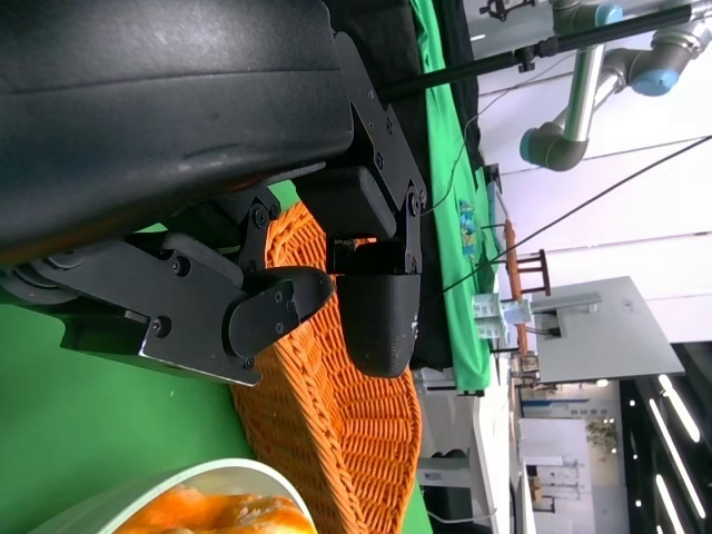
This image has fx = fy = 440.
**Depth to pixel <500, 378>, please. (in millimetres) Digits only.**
1565

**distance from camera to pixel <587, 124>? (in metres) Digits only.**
1.216

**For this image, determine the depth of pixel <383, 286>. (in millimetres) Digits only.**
126

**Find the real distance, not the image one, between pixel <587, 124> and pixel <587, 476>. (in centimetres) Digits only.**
477.4

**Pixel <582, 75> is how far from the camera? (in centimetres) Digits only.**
112.3

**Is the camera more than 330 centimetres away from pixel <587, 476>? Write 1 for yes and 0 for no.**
1

